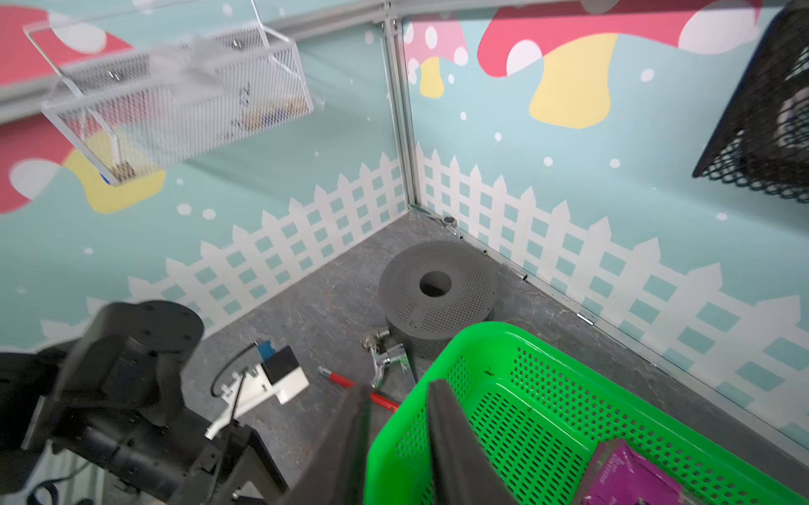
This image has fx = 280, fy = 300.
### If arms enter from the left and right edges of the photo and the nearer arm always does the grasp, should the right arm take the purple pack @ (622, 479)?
yes

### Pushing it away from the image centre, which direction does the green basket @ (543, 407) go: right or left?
right

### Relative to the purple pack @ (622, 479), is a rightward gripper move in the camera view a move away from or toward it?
toward

